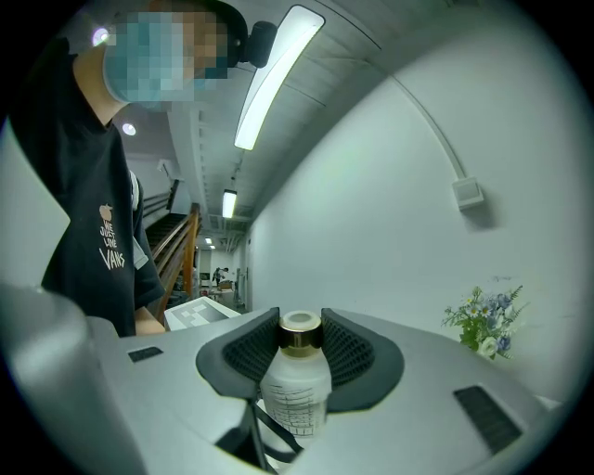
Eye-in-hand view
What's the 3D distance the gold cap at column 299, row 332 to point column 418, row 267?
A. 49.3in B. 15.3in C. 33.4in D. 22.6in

D. 22.6in

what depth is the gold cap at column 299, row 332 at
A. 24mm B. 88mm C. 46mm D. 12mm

B. 88mm

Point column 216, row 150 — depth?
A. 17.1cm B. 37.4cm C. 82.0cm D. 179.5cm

D. 179.5cm

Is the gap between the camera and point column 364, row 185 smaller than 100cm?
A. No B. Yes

B. Yes

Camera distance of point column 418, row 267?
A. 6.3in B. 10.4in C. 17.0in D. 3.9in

C. 17.0in

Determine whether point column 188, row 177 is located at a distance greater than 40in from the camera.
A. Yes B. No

A. Yes

